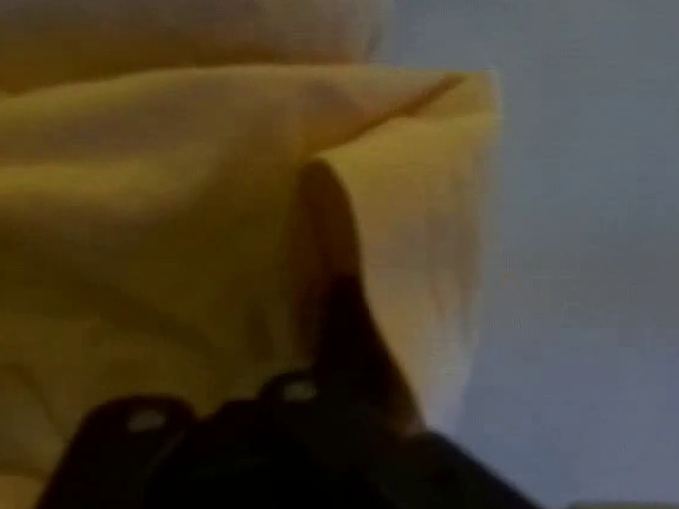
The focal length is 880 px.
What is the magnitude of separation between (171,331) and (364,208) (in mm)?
53

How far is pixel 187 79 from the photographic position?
0.548 ft

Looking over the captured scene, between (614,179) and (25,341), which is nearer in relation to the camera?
(25,341)

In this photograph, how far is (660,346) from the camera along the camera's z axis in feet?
0.780

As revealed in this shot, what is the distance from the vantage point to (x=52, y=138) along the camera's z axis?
0.169 metres

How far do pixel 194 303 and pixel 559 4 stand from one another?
4.13 inches

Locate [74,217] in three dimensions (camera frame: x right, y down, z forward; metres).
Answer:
(-0.049, -0.007, 0.170)

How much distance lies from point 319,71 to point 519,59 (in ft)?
0.179

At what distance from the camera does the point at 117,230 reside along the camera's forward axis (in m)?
0.172

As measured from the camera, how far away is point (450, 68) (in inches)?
7.72

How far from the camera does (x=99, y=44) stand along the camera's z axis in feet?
0.581

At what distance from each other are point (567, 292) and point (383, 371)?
0.273 ft

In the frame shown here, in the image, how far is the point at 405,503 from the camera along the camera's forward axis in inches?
3.54

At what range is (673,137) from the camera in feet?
0.703

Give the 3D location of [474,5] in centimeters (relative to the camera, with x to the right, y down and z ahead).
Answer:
(3.0, -5.6, 19.1)

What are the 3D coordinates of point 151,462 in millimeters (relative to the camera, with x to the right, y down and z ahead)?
(-21, 24, 106)

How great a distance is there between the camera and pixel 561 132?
0.208 metres

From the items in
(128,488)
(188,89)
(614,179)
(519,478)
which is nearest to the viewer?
(128,488)

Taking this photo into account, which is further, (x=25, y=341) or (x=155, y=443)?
(x=25, y=341)

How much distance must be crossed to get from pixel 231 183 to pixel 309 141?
1.7 centimetres

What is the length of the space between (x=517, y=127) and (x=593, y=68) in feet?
0.076

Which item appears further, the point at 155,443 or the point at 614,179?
the point at 614,179

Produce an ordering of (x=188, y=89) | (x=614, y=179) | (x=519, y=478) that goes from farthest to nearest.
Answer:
1. (x=519, y=478)
2. (x=614, y=179)
3. (x=188, y=89)
